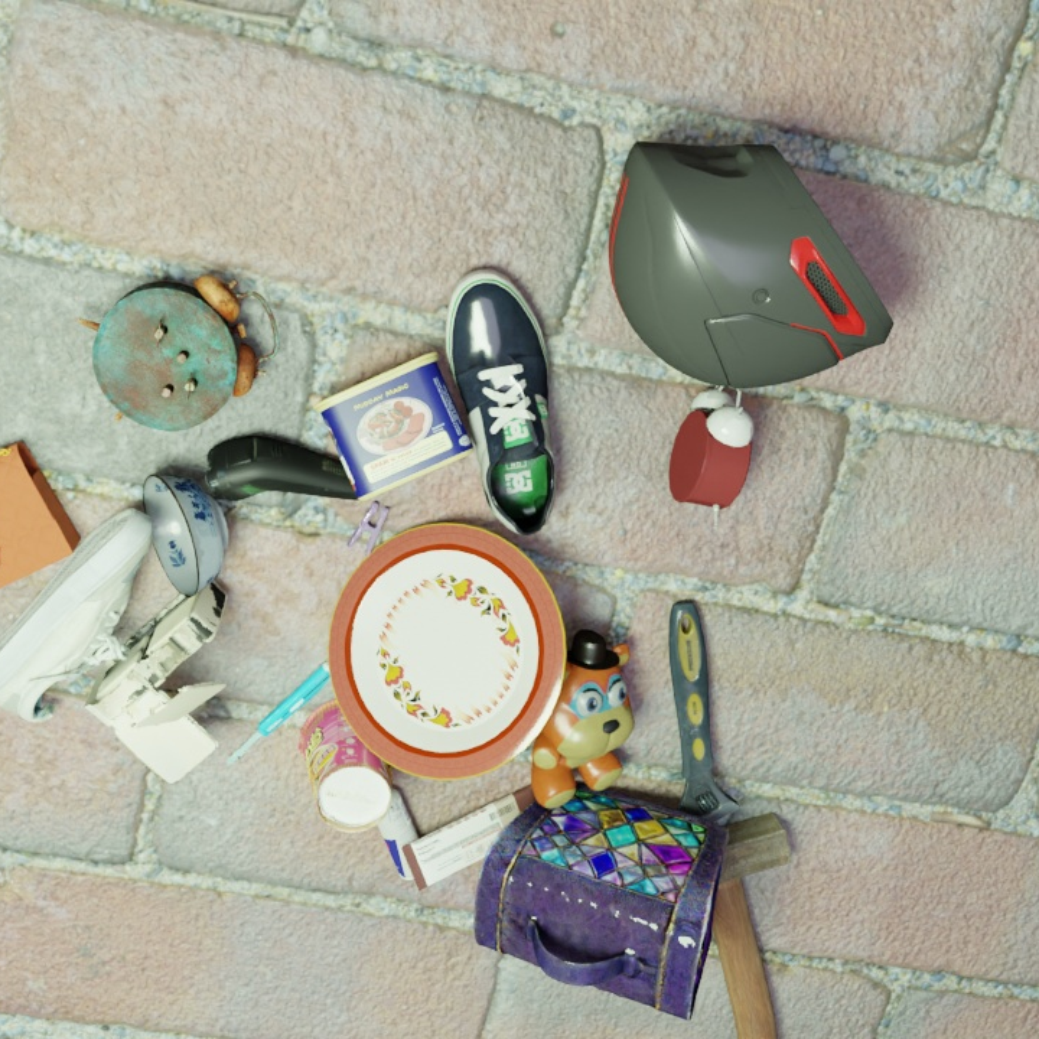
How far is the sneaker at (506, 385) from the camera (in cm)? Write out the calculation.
Opposite edges: (489, 268), (516, 533)
True span across the view ≈ 23.1 cm
Apparent span = √((516 − 489)² + (533 − 268)²) = 266 px
Focal length ≈ 1320 px
Distance from the camera = focal length × true span / apparent span = 1320 × 23.1 / 266 = 114.6 cm
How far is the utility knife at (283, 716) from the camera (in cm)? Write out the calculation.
Opposite edges: (229, 763), (328, 669)
True span across the view ≈ 13.2 cm
Apparent span = √((328 − 229)² + (763 − 669)²) = 137 px
Distance from the camera = focal length × true span / apparent span = 1320 × 13.2 / 137 = 127.2 cm
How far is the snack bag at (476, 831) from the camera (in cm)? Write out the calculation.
Opposite edges: (406, 863), (534, 799)
True span across the view ≈ 14.3 cm
Apparent span = √((534 − 406)² + (863 − 799)²) = 143 px
Distance from the camera = focal length × true span / apparent span = 1320 × 14.3 / 143 = 132.0 cm
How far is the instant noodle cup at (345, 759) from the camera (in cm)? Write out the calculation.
Opposite edges: (325, 702), (363, 830)
True span across the view ≈ 12.6 cm
Apparent span = √((363 − 325)² + (830 − 702)²) = 134 px
Distance from the camera = focal length × true span / apparent span = 1320 × 12.6 / 134 = 124.1 cm
